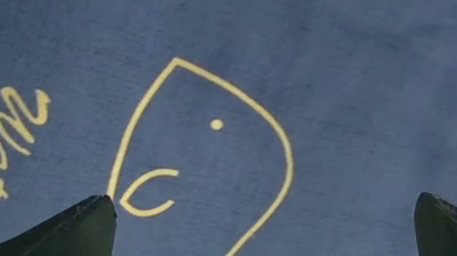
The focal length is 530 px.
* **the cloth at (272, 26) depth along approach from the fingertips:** 174 mm
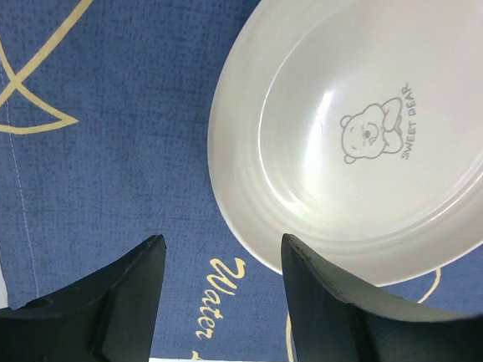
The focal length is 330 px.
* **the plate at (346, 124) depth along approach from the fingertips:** 68 mm
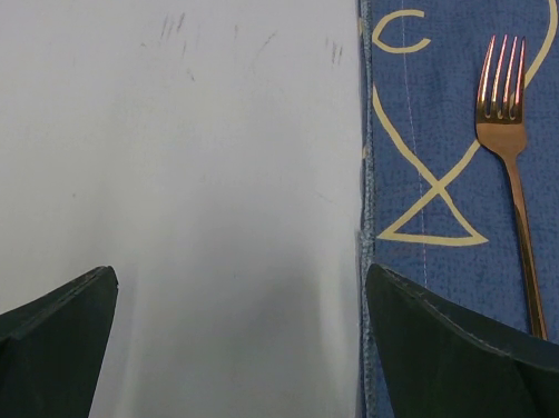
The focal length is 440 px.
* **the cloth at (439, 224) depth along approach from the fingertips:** 39 mm
